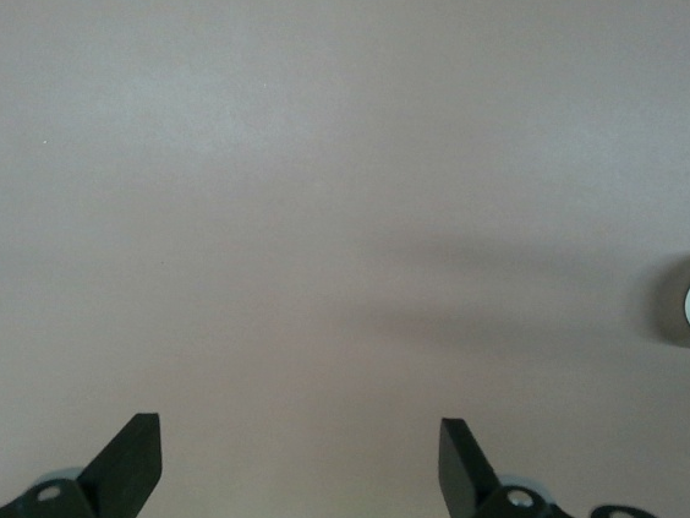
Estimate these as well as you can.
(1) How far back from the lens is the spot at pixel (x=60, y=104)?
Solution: 58 cm
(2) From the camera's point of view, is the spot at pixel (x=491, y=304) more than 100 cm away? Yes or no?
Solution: no
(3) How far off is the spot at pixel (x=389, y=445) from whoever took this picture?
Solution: 65 cm
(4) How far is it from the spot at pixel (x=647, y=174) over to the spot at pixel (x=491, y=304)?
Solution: 25 cm
